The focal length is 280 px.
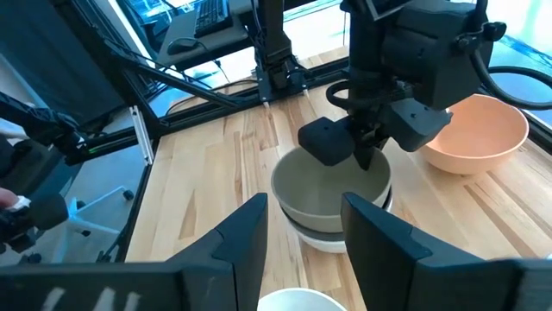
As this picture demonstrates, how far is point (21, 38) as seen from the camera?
2251mm

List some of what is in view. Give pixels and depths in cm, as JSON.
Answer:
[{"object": "peach-orange bowl", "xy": [474, 133], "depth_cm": 46.4}]

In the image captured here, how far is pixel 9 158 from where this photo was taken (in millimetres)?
1528

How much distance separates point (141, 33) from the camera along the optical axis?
10.460ft

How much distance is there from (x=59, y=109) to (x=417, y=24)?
10.769 feet

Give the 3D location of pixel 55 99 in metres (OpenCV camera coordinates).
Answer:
(-2.092, -0.522, 2.567)

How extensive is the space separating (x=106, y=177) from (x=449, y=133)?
2366mm

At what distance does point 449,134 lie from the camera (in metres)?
0.490

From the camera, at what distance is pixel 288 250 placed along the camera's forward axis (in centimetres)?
43.2

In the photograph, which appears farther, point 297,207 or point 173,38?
point 173,38

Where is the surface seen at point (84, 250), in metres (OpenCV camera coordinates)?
(-1.173, 0.566, 1.655)

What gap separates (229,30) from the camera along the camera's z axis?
3.559 ft

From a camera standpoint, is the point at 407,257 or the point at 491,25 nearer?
the point at 407,257

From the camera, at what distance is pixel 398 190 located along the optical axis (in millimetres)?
458

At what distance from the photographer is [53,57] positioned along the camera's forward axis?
2.382 metres

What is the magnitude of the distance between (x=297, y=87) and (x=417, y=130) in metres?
0.476

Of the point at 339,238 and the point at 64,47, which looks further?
the point at 64,47

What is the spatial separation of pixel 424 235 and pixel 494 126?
1.565ft
